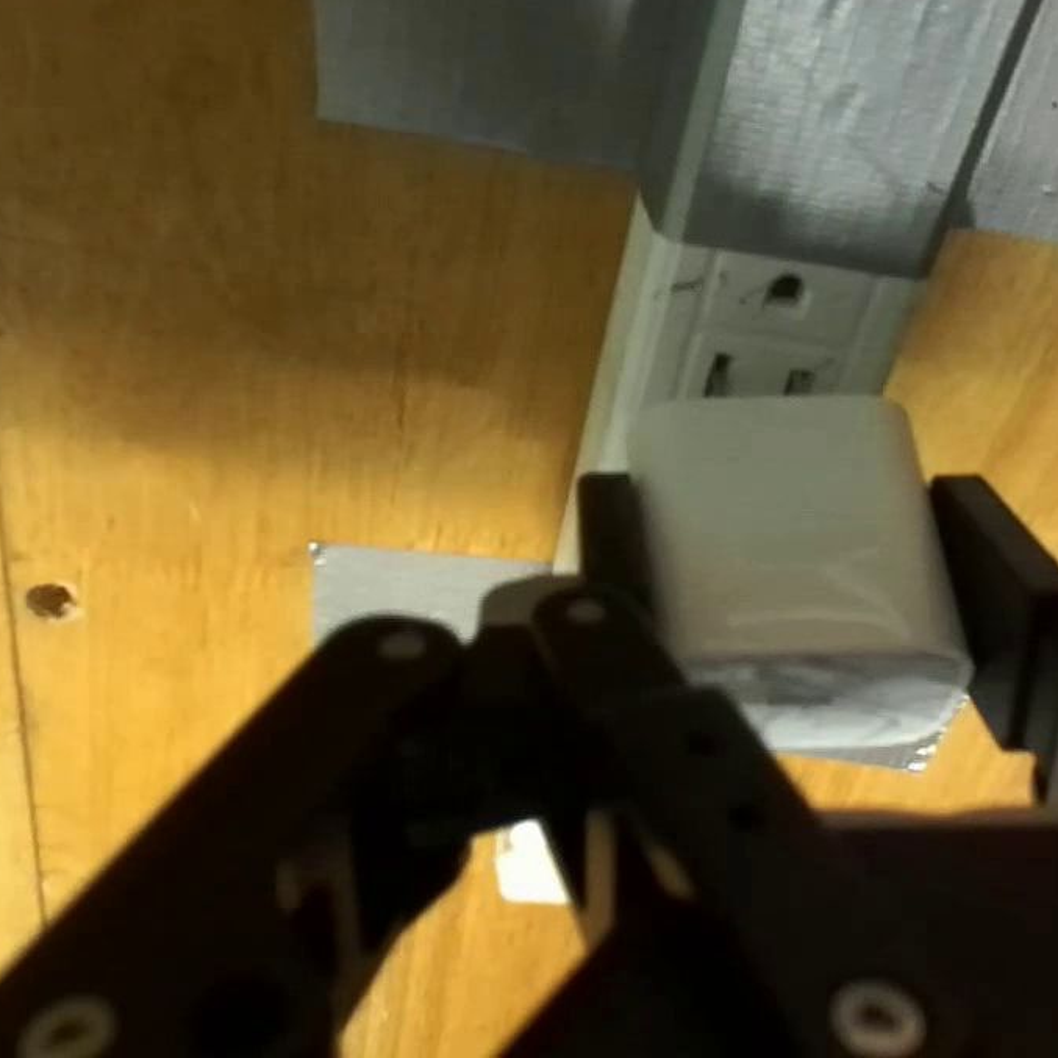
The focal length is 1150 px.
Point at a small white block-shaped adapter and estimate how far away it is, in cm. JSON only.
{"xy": [807, 599], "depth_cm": 15.0}
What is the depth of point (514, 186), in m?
0.189
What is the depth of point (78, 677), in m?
0.245
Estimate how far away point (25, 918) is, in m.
0.291
